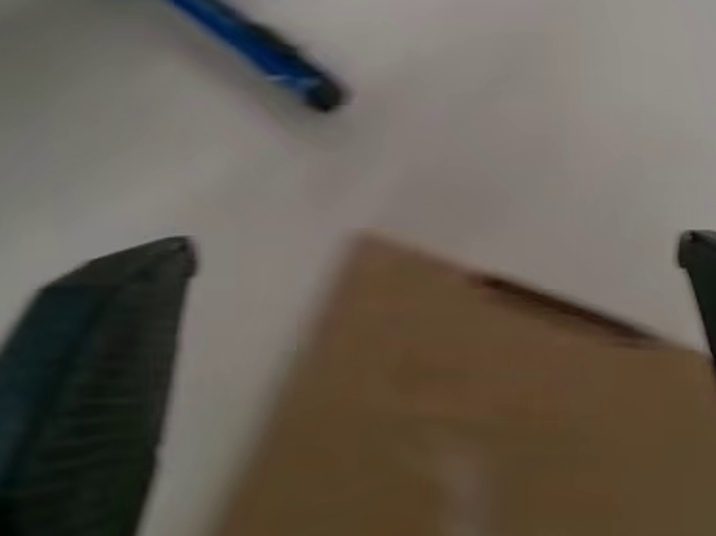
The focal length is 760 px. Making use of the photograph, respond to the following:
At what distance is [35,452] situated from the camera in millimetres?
61

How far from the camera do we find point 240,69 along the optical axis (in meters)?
0.23

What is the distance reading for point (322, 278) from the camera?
0.631ft

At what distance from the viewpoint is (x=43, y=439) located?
0.06 meters

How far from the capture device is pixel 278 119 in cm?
22.6

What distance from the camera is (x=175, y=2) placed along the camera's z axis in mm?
237

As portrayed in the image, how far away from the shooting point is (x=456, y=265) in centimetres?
19.3

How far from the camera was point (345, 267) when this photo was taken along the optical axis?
195 mm
